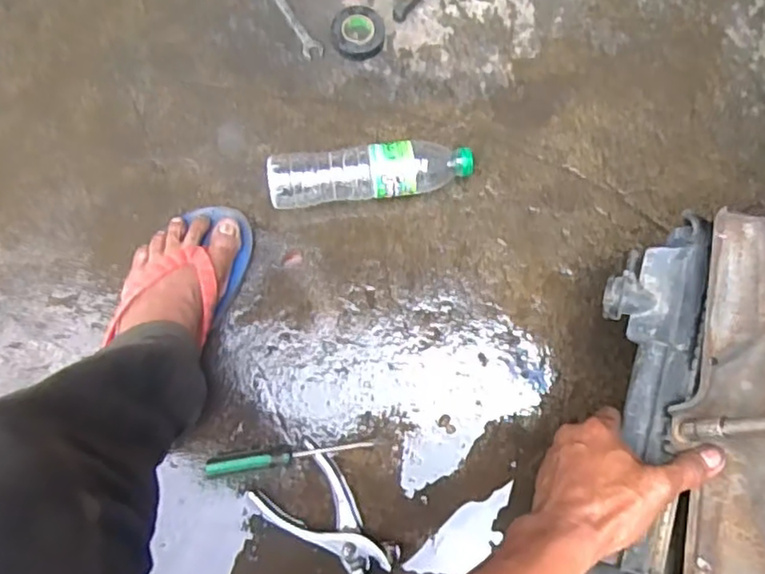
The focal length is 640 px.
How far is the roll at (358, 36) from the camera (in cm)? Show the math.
Edge pixels: (358, 5), (358, 61)
Real size ≈ 6.8 cm
Size in pixels = 61 - 5 = 56 px
Distance = focal length · real size / size in pixels = 640 · 6.8 / 56 = 77.7 cm
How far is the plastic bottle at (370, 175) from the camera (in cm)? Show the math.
Edge pixels: (266, 183), (474, 160)
Real size ≈ 23.1 cm
Size in pixels = √((474 - 266)² + (183 - 160)²) = 209 px
Distance = focal length · real size / size in pixels = 640 · 23.1 / 209 = 70.7 cm
